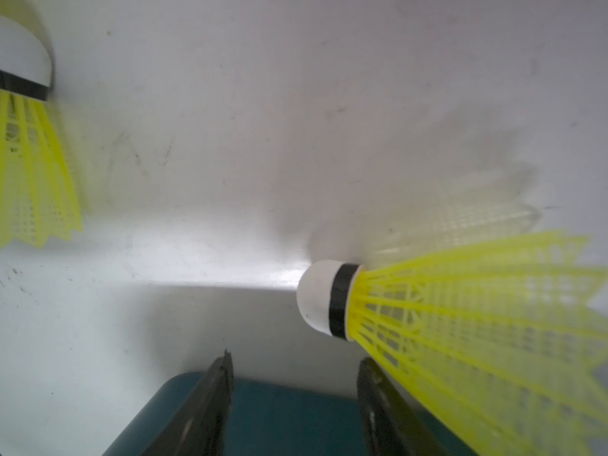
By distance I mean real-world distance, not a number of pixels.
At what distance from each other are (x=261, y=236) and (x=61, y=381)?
250 mm

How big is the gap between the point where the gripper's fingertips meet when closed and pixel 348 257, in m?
0.047

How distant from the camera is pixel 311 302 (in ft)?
0.311

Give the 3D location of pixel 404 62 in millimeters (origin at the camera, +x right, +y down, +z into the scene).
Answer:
(29, -46, 78)

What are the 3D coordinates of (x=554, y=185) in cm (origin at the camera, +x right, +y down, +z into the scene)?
(7.5, -1.2, 8.2)

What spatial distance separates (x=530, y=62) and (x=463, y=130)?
20mm

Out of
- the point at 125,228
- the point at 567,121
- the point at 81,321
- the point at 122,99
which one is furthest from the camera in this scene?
the point at 81,321

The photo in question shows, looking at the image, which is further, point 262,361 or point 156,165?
point 262,361

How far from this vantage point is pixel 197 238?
119 mm

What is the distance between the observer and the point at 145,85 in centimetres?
9.6

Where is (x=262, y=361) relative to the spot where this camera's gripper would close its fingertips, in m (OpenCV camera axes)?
(-0.018, 0.020, 0.049)

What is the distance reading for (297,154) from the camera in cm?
9.4

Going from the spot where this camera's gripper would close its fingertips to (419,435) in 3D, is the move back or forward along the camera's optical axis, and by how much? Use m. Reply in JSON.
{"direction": "back", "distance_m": 0.032}

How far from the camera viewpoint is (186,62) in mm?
89

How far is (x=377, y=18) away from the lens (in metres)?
0.075

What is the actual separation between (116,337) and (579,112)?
243 mm

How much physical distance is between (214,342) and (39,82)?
0.452ft

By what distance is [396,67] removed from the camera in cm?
7.9

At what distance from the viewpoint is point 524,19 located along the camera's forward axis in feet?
0.228

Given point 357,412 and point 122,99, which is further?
point 357,412

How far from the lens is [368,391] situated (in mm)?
84

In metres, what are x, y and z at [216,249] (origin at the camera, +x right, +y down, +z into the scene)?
(-0.042, 0.010, 0.119)

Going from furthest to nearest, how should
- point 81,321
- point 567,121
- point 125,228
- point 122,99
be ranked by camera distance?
point 81,321 > point 125,228 > point 122,99 > point 567,121

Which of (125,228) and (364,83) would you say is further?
(125,228)

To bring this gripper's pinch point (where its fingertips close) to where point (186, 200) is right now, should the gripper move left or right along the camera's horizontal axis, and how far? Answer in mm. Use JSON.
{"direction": "left", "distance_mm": 48}

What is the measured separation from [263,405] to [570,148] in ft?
0.498

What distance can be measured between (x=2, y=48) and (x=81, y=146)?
38mm
